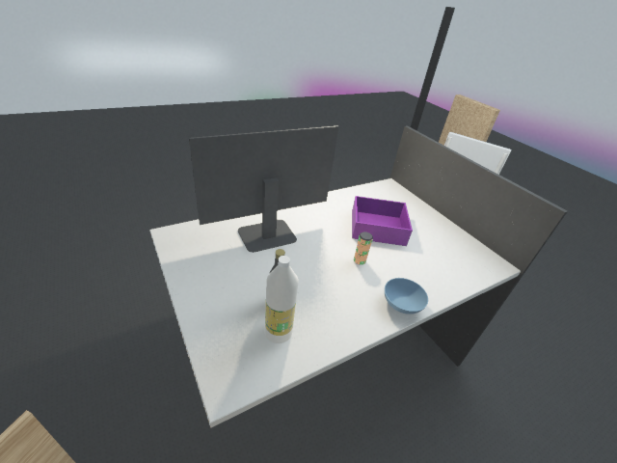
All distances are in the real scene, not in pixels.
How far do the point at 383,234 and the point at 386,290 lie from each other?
316 mm

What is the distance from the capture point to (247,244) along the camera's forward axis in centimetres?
135.7

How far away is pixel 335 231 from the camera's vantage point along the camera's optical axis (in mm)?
1508

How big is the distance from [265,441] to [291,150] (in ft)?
4.114

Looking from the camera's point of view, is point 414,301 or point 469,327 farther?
point 469,327

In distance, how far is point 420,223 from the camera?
5.343 feet

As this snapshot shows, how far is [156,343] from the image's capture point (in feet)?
5.851

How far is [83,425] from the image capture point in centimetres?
144.4

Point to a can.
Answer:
(362, 248)

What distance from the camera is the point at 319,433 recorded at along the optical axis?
1.517m

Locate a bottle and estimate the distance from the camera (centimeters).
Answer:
[281,302], 90.6 centimeters

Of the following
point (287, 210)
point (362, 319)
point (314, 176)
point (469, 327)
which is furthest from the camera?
point (469, 327)

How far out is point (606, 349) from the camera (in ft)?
6.773

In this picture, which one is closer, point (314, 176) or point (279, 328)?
point (279, 328)

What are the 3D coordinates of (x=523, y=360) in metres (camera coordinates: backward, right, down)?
(-1.940, 1.251, 0.751)

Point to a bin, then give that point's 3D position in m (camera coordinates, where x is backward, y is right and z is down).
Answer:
(384, 217), at (-1.630, 0.371, -0.069)

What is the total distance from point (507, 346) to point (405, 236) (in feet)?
3.848

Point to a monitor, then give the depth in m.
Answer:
(261, 178), 1.242 m

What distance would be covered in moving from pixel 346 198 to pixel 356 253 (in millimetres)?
494

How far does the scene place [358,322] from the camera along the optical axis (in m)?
1.117

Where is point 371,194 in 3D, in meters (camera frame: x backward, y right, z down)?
(-1.801, 0.342, -0.201)
